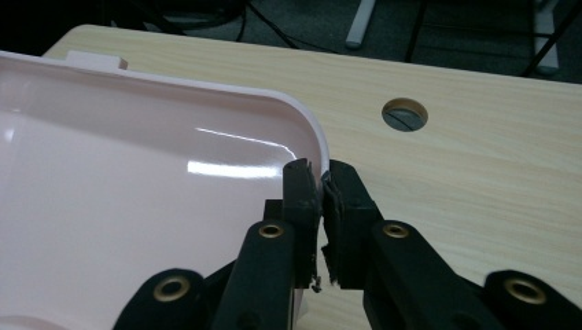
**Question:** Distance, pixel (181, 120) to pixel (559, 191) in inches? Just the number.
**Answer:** 13

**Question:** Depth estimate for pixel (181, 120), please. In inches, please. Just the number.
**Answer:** 7

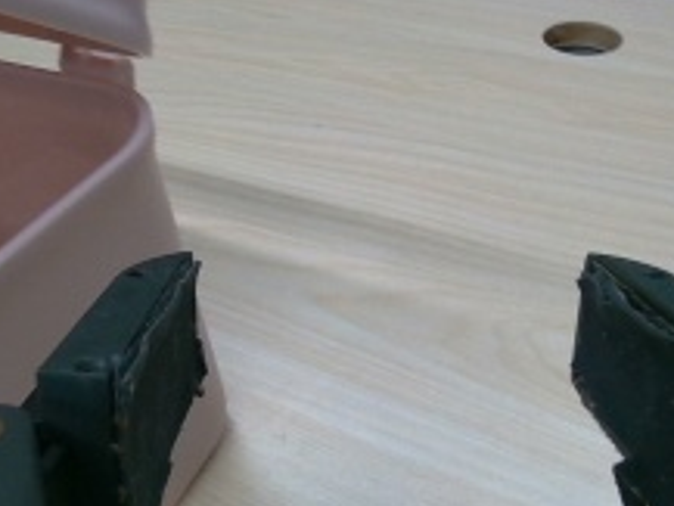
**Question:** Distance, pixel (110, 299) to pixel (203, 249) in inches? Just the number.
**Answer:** 9

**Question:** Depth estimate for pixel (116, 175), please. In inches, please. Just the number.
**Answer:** 6

